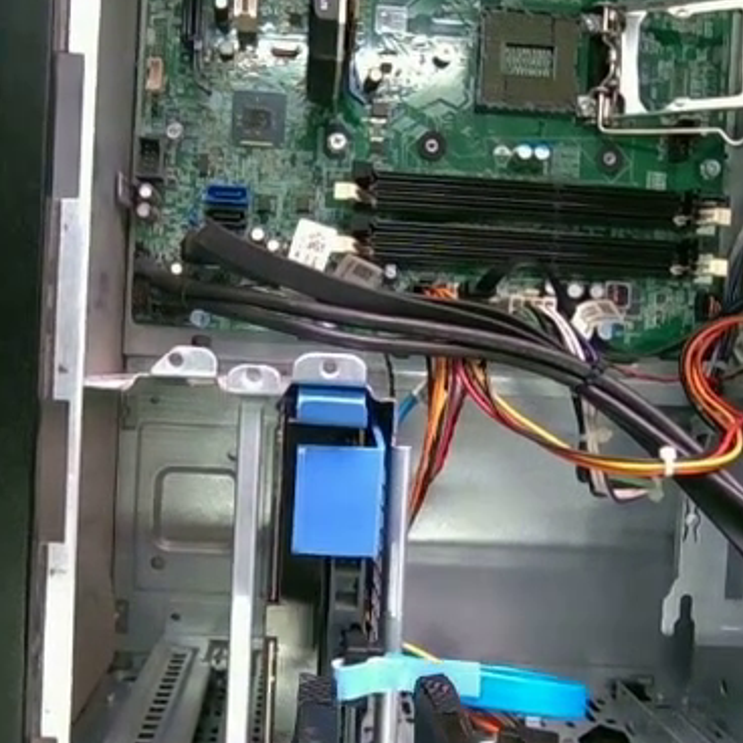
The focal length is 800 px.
From where the picture was taken, the small chip at x=257, y=112 is about 32.3 centimetres away.
For the small chip at x=257, y=112, the width is 2.1 centimetres.
